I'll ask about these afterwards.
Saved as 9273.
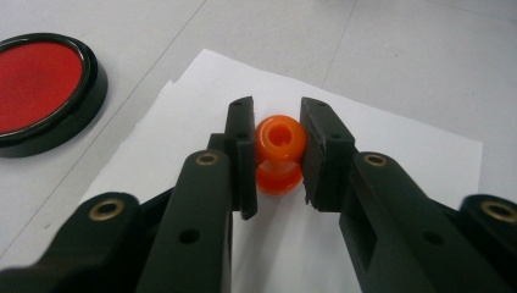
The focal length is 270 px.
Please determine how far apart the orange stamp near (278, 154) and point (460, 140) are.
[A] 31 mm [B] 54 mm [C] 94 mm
[C] 94 mm
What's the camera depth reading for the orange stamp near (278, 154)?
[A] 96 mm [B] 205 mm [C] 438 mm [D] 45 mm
[A] 96 mm
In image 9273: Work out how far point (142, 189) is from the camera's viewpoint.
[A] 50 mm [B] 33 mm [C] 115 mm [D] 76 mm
[C] 115 mm
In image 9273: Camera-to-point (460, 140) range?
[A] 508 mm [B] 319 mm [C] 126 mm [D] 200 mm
[C] 126 mm
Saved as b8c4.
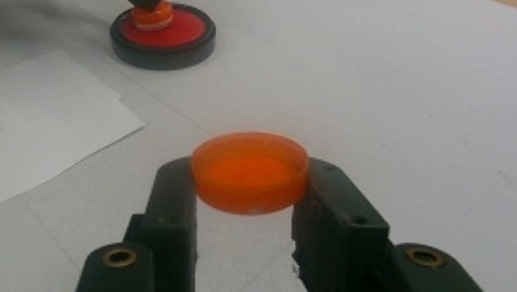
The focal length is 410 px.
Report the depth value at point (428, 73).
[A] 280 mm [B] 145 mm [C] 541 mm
[A] 280 mm
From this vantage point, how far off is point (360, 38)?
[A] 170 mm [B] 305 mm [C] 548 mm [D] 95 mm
[B] 305 mm
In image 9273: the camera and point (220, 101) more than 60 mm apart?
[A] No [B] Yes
[B] Yes
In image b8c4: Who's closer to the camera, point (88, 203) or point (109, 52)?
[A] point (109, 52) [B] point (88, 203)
[B] point (88, 203)
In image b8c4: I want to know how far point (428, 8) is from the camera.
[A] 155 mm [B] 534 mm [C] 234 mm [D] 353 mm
[D] 353 mm
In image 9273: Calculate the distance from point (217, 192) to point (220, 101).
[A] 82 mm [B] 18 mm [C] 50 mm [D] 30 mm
[A] 82 mm
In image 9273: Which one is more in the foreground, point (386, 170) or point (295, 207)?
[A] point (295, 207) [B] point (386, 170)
[B] point (386, 170)
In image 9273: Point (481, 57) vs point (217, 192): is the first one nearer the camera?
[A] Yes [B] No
[B] No
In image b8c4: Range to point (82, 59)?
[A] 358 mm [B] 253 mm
[B] 253 mm
